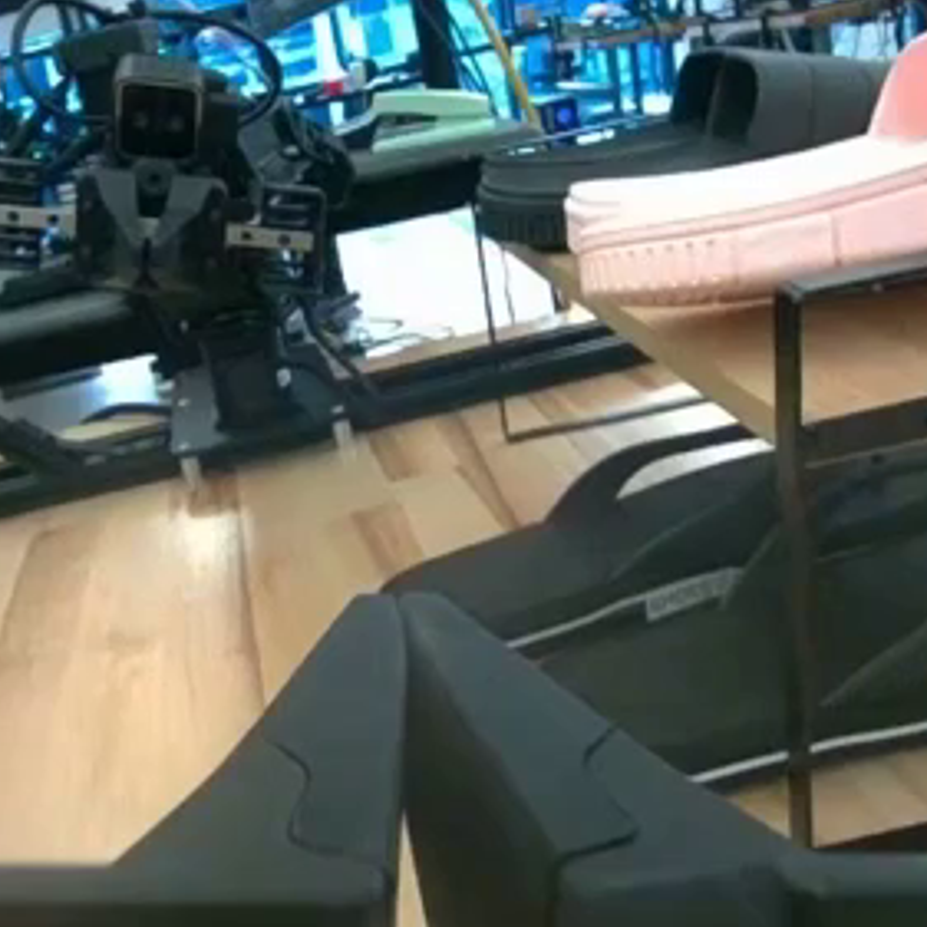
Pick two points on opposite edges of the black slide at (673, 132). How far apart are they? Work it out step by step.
Physical size: about 17.9 cm
Edge pixels: (481, 207), (862, 60)
Size in pixels = sqrt((862 - 481)^2 + (207 - 60)^2) = 408 px
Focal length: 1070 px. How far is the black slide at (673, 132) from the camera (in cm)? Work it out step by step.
Distance from the camera = focal length * physical size / size in pixels = 1070 * 17.9 / 408 = 46.9 cm
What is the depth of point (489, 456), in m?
0.670
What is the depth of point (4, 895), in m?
0.035
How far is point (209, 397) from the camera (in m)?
0.807
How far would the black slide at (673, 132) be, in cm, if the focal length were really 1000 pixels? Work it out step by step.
Distance from the camera = focal length * physical size / size in pixels = 1000 * 17.9 / 408 = 43.9 cm
